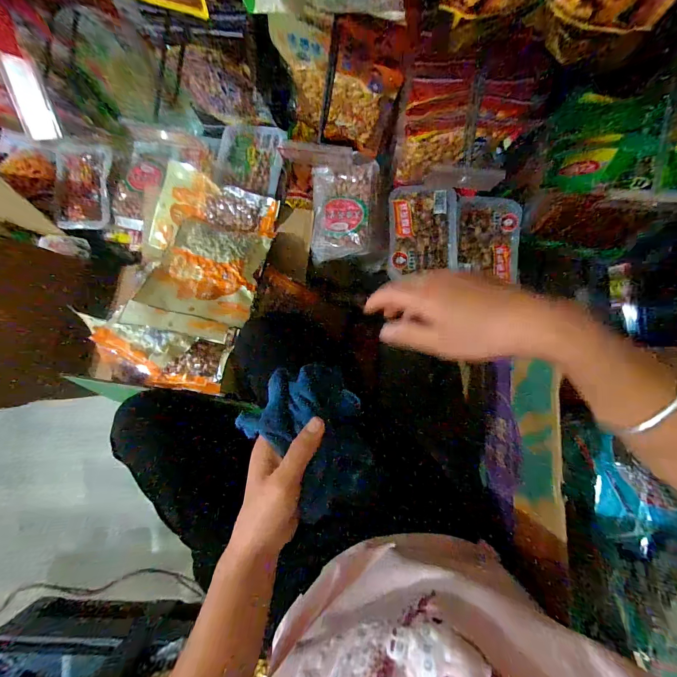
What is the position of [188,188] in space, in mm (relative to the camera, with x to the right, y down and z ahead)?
(-263, -264, 585)

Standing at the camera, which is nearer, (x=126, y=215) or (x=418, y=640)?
(x=418, y=640)

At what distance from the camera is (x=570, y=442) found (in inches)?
15.11

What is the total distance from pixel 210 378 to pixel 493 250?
20.30 inches

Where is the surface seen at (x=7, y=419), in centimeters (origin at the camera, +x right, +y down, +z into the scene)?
(-71.5, 17.6, 72.1)

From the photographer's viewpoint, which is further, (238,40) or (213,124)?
(213,124)

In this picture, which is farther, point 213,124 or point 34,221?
point 34,221

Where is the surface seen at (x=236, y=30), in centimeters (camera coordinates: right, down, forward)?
(-13.5, -40.6, 44.0)

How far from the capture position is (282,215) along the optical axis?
59.9 cm

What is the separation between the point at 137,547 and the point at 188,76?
46.27 inches

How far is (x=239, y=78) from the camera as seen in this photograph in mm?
507

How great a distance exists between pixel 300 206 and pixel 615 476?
0.587 meters

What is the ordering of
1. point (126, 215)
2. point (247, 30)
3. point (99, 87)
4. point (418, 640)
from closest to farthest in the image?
point (418, 640), point (247, 30), point (99, 87), point (126, 215)

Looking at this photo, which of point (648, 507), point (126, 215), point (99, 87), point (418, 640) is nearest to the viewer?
point (418, 640)

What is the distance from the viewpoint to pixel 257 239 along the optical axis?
0.537 m

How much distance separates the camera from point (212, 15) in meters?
0.430

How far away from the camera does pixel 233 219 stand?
0.580 metres

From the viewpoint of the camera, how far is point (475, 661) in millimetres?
203

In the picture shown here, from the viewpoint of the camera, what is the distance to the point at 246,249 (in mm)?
519

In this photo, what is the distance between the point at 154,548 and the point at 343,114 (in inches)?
48.20

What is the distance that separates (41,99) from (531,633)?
28.81 inches

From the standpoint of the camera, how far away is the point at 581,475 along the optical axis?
1.223 ft

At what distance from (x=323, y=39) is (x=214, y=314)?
377 mm
